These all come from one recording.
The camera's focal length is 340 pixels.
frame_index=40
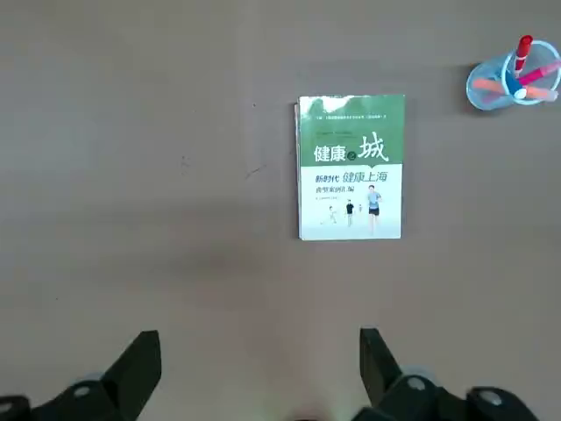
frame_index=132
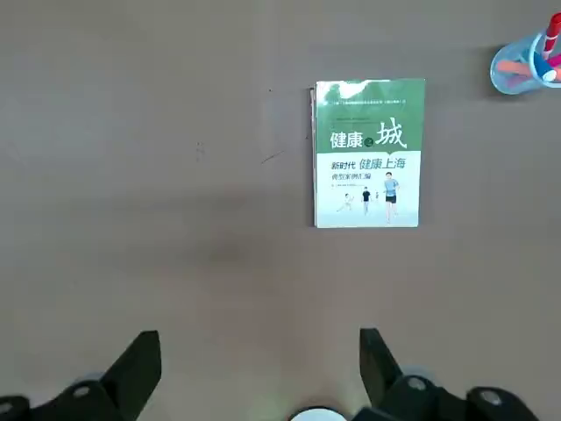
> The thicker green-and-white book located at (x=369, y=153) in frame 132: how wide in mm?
179 mm
